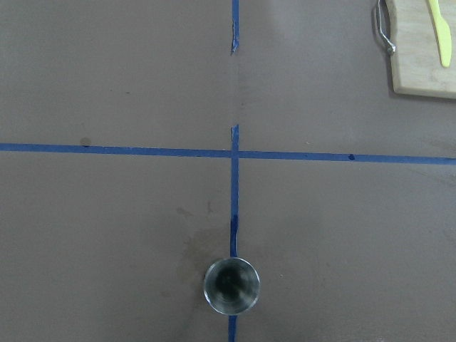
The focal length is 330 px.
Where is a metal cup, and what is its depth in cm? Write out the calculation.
Position in the image: (235, 279)
Edge pixels: (231, 258), (231, 315)
Span in pixels = 315 - 258 = 57 px
Real span ≈ 6.4 cm
Distance = focal length · real span / span in pixels = 330 · 6.4 / 57 = 37.1 cm
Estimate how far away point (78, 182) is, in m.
0.405
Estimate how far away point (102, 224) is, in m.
0.396
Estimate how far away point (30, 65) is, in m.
0.434
